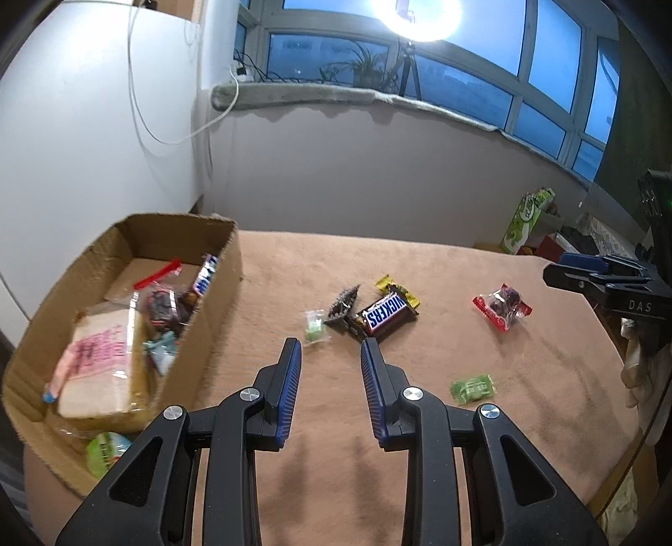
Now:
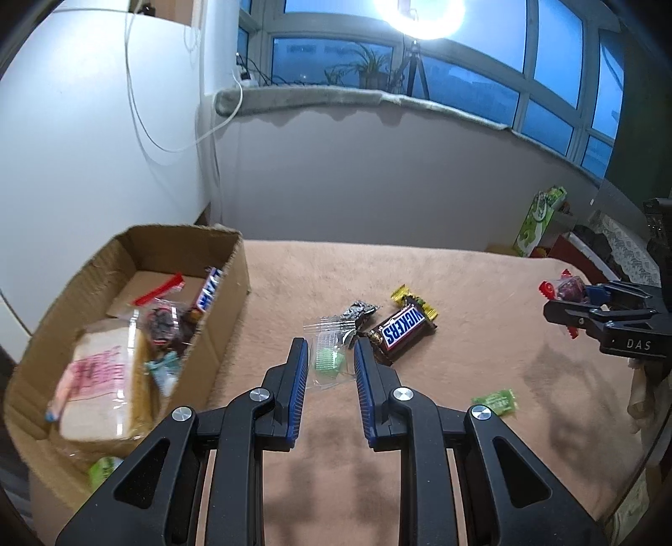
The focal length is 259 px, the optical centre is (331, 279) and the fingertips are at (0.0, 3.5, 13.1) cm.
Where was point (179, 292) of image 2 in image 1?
[177, 276]
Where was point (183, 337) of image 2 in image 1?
[180, 317]
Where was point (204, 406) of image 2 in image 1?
[199, 387]
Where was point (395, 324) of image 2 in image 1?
[378, 309]
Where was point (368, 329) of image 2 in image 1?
[353, 313]
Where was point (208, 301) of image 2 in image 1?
[204, 285]
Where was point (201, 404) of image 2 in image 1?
[196, 382]
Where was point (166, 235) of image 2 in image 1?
[163, 224]
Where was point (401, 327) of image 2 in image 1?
[384, 312]
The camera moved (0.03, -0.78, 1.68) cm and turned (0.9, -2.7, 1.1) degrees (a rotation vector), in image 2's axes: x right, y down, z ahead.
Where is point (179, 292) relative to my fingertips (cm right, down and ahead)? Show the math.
Same point in image 1: (177, 276)
Lens distortion: too large to triangulate
Depth by eye ≈ 23.9 cm
Right of the camera ≈ -16.0 cm
Down from the camera ≈ 1.3 cm
Offset = (right, down, depth) − fingertips = (-16.0, 1.3, 23.9) − (0.0, 3.5, 13.1) = (-16.0, -2.2, 10.8) cm
Is that point where the fingertips would close? no
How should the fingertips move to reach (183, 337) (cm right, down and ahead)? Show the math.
Same point in image 1: (180, 317)
Lens distortion: too large to triangulate
Depth by eye ≈ 17.4 cm
Right of the camera ≈ -11.5 cm
Down from the camera ≈ 4.5 cm
Offset = (right, down, depth) − fingertips = (-11.5, 4.5, 17.4) − (0.0, 3.5, 13.1) = (-11.5, 1.0, 4.3) cm
Is that point where the fingertips would close? no
